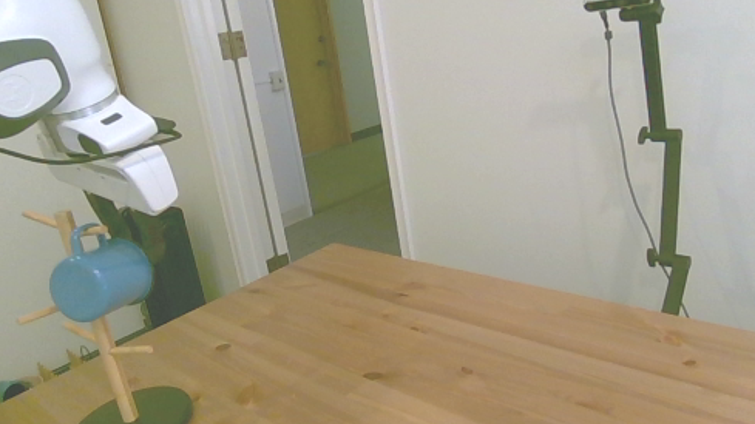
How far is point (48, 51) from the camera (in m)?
0.57
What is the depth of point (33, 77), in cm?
56.1
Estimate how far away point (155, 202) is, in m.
0.67
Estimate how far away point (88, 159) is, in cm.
69.2
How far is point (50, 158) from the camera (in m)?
0.74
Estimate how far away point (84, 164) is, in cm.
70.0
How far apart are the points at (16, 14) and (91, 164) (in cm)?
18.8
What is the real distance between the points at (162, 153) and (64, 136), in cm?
9.7
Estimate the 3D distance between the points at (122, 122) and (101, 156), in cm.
4.3
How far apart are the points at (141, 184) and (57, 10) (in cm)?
18.8
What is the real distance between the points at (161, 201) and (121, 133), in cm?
8.6
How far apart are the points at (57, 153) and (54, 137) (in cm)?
9.2
